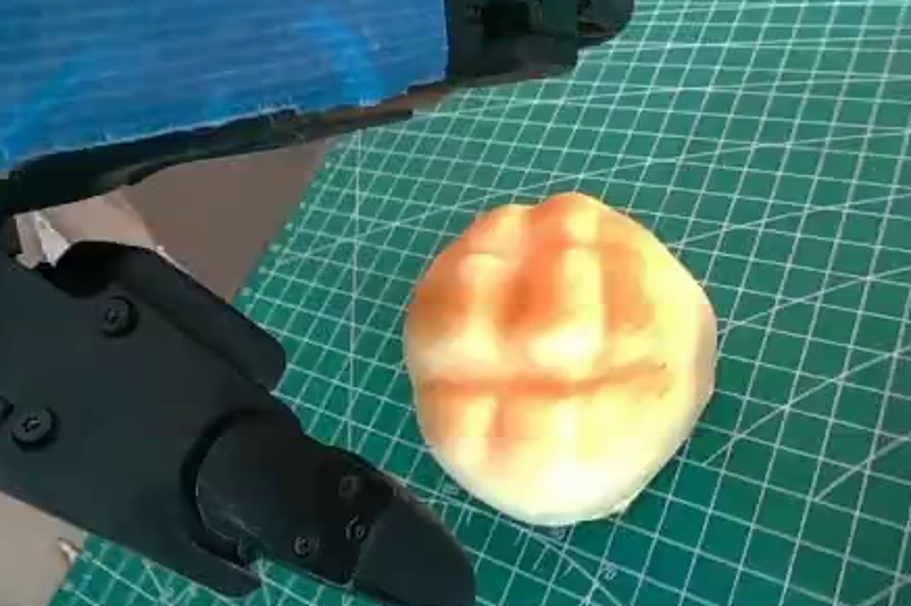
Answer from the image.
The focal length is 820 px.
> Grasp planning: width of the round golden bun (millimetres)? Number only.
73
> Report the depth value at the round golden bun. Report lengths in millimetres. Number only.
180
